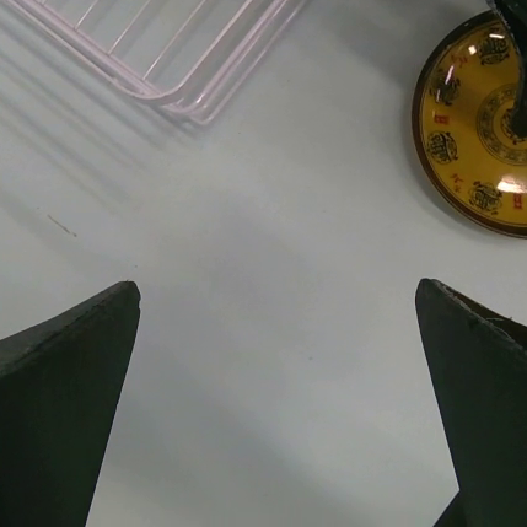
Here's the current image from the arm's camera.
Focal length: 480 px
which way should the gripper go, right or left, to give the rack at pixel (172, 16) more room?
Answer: right
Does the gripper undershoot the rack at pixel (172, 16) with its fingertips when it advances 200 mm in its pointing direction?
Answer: yep
